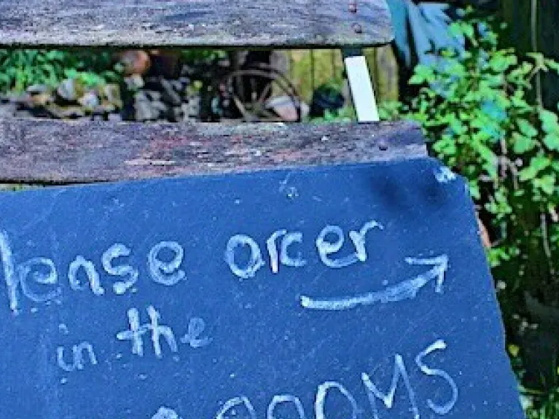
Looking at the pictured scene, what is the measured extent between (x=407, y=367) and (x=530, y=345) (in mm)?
1820

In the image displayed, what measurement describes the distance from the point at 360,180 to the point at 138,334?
0.41 meters

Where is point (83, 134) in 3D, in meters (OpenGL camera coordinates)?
(-0.28, 0.11, -2.14)

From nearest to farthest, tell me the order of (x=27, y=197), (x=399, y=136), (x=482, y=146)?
(x=27, y=197) < (x=399, y=136) < (x=482, y=146)

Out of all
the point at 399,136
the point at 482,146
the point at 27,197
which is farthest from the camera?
the point at 482,146

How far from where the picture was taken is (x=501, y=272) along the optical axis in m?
3.99

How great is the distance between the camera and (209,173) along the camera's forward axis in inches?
84.6

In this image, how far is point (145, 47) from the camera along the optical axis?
7.33ft

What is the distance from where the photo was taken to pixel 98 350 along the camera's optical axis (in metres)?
1.99

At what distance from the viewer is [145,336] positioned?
2.02 metres

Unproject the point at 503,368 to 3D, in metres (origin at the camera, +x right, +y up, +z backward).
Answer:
(0.34, -0.24, -2.20)

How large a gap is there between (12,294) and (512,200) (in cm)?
212

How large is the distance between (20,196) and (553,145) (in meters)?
2.00

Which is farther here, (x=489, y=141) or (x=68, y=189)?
(x=489, y=141)

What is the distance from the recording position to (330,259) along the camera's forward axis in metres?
2.13

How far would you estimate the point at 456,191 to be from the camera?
2.23 meters

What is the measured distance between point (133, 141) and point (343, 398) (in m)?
0.48

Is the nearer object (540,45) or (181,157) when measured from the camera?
(181,157)

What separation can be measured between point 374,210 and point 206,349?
332mm

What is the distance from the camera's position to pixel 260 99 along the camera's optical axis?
6.89 metres

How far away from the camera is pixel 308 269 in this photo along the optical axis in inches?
83.1

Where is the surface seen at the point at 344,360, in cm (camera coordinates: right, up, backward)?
(9, -22, -211)

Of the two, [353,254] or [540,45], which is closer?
[353,254]
